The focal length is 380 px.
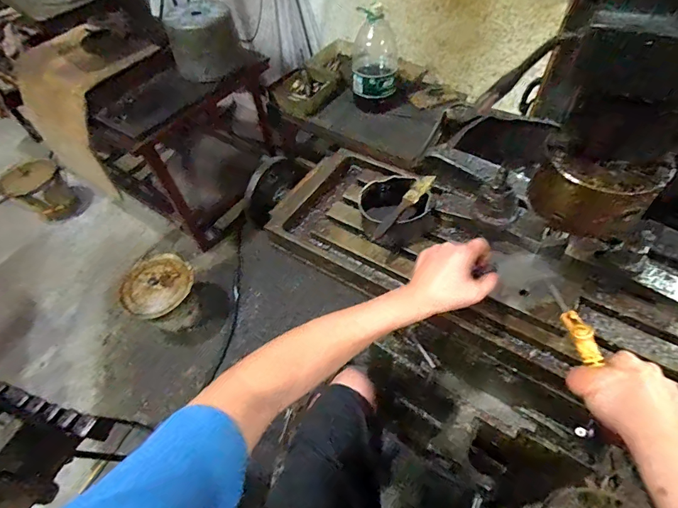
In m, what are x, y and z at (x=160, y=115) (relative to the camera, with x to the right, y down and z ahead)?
(-0.656, -0.509, 1.397)

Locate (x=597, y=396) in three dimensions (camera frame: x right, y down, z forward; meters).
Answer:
(0.247, 0.135, 0.364)

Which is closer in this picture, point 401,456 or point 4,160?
point 401,456

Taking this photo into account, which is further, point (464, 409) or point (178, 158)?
point (178, 158)

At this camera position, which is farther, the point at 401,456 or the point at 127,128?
the point at 127,128

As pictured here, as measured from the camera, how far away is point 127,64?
1356mm

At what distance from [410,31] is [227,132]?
105.7 centimetres

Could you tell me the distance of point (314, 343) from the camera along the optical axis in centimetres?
38.3

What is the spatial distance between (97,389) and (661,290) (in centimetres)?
168.4

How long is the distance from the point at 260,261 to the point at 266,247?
0.211ft

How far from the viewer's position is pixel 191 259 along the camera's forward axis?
1734mm

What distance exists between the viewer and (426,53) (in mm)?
1734

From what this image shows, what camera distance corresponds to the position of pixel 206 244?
1765 mm

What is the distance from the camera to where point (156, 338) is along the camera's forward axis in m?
1.510

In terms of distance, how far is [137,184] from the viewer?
2.031 m

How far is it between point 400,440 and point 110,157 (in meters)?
1.827

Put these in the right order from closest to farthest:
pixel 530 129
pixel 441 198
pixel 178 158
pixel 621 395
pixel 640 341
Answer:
pixel 621 395, pixel 640 341, pixel 441 198, pixel 530 129, pixel 178 158

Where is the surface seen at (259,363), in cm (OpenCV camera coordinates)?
(-7.4, 10.2, 36.4)

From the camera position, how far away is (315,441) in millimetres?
657

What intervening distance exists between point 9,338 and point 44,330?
13.5cm

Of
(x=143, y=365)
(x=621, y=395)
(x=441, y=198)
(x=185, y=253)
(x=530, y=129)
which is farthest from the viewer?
(x=185, y=253)

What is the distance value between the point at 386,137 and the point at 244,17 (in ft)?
3.446

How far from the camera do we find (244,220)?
176.2cm
